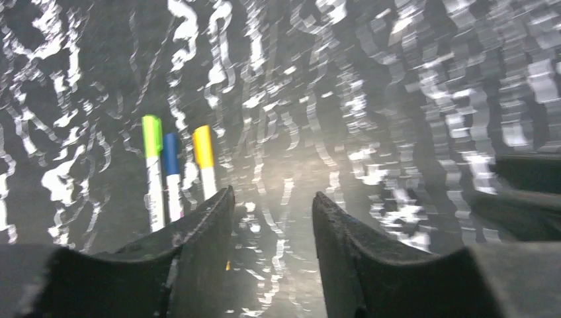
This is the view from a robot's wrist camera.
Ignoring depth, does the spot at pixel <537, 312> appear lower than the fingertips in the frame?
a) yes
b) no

a

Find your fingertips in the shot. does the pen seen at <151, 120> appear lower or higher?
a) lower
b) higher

b

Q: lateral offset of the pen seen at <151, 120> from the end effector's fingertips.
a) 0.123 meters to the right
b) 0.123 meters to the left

b

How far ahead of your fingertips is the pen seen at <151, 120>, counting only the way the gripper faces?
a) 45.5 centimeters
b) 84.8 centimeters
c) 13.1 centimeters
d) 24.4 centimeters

c

